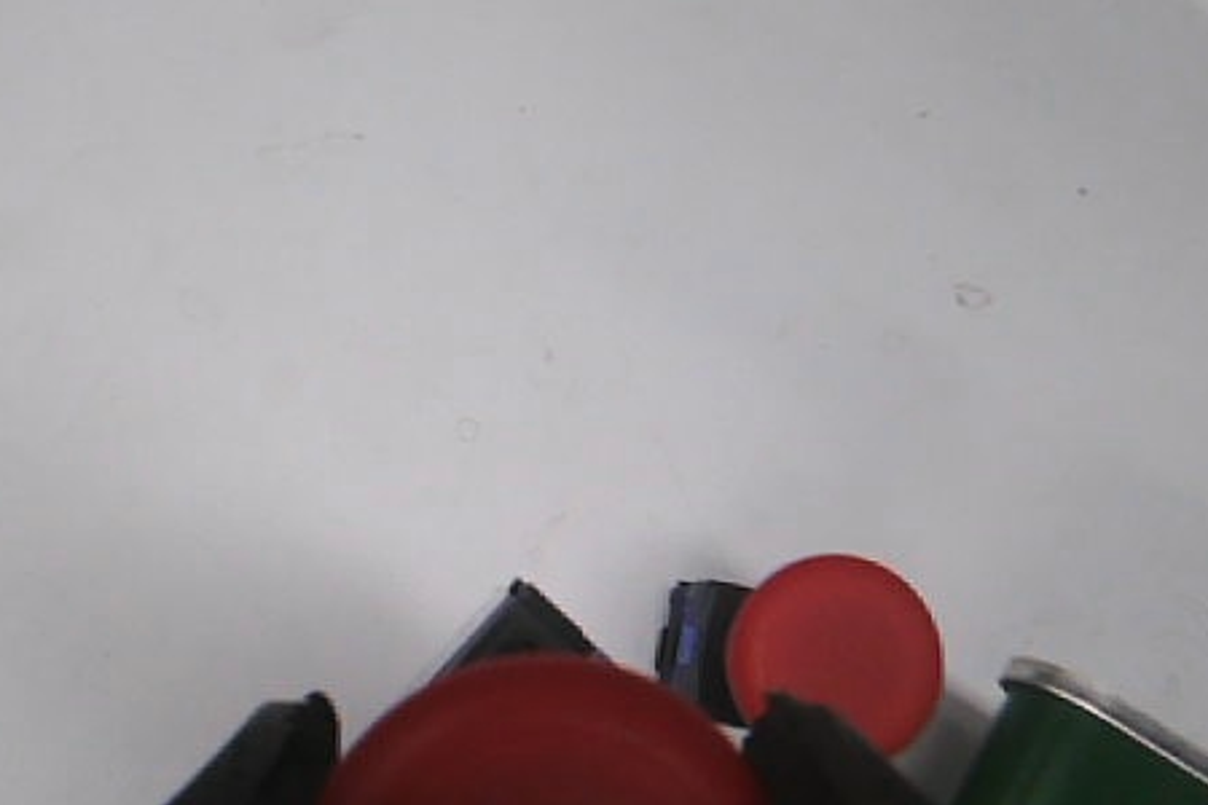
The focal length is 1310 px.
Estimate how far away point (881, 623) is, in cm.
22.6
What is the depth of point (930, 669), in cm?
22.6
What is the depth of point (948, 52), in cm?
32.6
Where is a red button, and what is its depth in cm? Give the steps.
Position in the image: (836, 631)
Edge pixels: (735, 622), (941, 671)
Size in the image = sqrt((941 - 735)^2 + (671 - 622)^2) = 212 px
Physical size ≈ 3.6 cm
Depth = focal length * physical size / size in the image = 1310 * 3.6 / 212 = 22.2 cm
